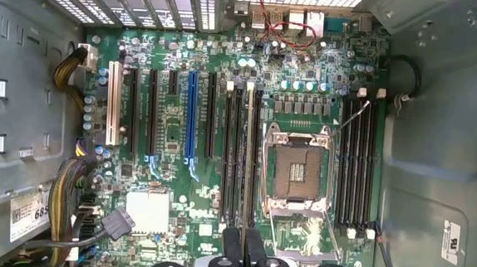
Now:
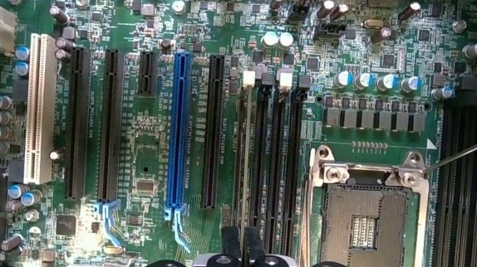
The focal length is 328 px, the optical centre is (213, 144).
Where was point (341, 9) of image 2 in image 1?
[282, 46]
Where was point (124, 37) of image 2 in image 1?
[159, 61]
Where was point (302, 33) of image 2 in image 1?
[261, 58]
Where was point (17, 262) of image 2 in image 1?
[99, 191]
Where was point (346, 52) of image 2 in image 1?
[286, 69]
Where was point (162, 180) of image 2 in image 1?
[182, 143]
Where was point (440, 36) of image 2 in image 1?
[340, 59]
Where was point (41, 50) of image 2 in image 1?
[114, 70]
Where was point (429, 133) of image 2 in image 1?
[334, 115]
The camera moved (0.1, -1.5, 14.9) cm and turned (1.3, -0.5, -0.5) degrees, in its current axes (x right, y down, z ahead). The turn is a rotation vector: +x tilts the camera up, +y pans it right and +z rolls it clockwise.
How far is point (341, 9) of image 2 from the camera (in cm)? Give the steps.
Same point in image 1: (282, 46)
Lens distortion: small
Corrected for the turn = (282, 46) rotated by (-1.3, 0.5, 0.5) degrees = (285, 54)
Disparity in x = 285 - 341 = -56 px
Pixels from centre = 285 - 213 = 72 px
Depth = (focal length * move right - pixels from centre * move ahead) / disparity = (328 * 0.1 - 72 * 14.9) / (-56) = (32.8 - 1072.8) / (-56) = -1040 / (-56) = 18.6 cm
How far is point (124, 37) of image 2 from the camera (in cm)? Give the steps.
Same point in image 1: (159, 61)
Lens distortion: small
Corrected for the turn = (159, 61) rotated by (-1.3, 0.5, 0.5) degrees = (163, 69)
Disparity in x = 163 - 124 = 39 px
Pixels from centre = 163 - 213 = -50 px
Depth = (focal length * move right - pixels from centre * move ahead) / disparity = (328 * 0.1 - (-50) * 14.9) / 39 = (32.8 - (-745)) / 39 = 777.8 / 39 = 19.9 cm
